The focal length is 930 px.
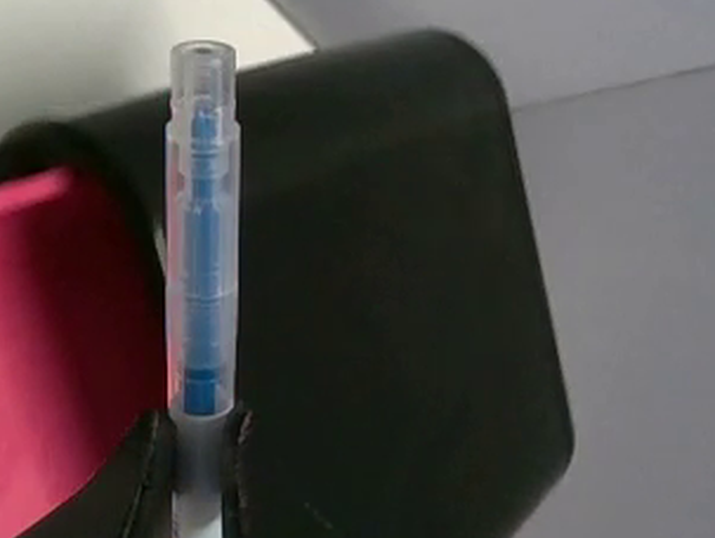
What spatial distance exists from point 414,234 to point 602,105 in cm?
41.4

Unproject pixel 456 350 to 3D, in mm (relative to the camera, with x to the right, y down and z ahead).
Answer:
(31, 27, 307)

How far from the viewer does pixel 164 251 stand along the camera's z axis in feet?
0.677

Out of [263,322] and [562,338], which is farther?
[562,338]

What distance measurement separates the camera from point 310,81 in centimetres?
27.3

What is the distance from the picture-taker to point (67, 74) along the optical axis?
0.412 m

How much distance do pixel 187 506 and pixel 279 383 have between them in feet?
0.349

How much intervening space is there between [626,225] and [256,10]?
10.63 inches

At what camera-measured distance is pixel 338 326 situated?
10.10 inches

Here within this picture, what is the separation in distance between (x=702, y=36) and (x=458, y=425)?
40.2 centimetres

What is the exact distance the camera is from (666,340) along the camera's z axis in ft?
1.861

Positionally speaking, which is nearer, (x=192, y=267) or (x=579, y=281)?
(x=192, y=267)

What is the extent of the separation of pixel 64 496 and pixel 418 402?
11.1 cm

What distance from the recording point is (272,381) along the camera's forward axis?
0.762 ft

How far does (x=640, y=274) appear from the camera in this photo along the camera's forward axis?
0.595 meters

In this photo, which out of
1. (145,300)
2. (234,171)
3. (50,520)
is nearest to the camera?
(50,520)

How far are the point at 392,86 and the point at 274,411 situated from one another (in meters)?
0.119

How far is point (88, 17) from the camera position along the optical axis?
1.398 ft

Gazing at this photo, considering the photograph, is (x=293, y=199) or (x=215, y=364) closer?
(x=215, y=364)

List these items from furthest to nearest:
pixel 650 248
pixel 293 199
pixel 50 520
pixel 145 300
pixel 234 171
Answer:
pixel 650 248 > pixel 293 199 > pixel 145 300 > pixel 234 171 > pixel 50 520

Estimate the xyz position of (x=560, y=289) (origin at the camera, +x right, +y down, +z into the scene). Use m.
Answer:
(0.130, 0.014, 0.623)

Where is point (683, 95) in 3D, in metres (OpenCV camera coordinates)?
(0.208, -0.111, 0.634)

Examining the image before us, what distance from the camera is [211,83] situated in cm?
12.3
